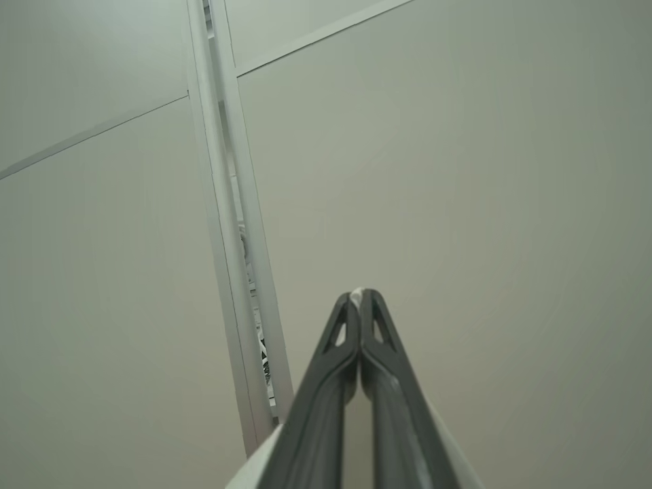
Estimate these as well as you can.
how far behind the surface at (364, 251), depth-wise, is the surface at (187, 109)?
around 4.6 in
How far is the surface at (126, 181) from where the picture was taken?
around 20.1 in
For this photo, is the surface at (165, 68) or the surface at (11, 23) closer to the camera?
the surface at (165, 68)
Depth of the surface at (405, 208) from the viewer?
around 14.8 in
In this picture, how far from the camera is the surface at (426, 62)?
around 15.7 in
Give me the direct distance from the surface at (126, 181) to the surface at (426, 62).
around 17.1 in
